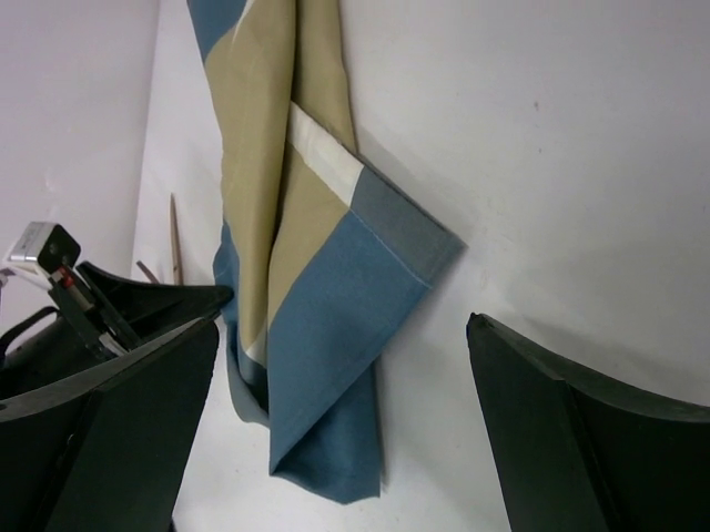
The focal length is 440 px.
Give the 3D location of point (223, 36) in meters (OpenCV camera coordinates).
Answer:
(-0.088, -0.154, 0.286)

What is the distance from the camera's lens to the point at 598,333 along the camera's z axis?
0.130 meters

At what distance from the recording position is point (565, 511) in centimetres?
8.1

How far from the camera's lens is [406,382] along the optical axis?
195 mm

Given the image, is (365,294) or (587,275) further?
(365,294)

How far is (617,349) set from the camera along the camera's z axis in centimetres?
12.5

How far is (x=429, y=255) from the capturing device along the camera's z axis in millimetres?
169

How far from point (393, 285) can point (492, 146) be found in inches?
2.57

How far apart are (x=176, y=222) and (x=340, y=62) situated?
338 millimetres

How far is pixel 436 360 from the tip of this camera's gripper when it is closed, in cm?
5.3

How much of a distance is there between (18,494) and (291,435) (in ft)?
0.473

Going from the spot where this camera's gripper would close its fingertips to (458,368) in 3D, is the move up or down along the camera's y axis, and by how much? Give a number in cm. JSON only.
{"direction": "down", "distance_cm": 2.0}

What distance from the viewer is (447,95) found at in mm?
176

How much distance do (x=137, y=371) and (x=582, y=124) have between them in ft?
0.461

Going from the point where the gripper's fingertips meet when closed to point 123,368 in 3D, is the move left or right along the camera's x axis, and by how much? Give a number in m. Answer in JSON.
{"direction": "left", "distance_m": 0.047}

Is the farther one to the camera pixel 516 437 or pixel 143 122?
pixel 143 122

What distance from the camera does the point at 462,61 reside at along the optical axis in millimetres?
170

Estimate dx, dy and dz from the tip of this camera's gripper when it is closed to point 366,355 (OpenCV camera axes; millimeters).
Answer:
(9, 17, 37)

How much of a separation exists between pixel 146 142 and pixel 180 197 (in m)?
0.199

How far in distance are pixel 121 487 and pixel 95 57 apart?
0.639 meters

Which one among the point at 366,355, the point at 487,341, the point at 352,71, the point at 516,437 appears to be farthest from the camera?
the point at 352,71

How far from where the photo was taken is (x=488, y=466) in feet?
0.526

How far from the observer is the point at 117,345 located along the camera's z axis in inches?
11.79

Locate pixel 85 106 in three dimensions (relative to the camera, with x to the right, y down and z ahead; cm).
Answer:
(-36.5, -21.9, 58.3)

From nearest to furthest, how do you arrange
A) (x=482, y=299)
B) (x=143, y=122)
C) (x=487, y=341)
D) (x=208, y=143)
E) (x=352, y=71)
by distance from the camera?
(x=487, y=341)
(x=482, y=299)
(x=352, y=71)
(x=208, y=143)
(x=143, y=122)

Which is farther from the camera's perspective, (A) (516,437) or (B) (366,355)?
(B) (366,355)

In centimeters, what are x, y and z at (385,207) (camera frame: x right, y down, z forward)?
(1.2, -2.7, 19.0)
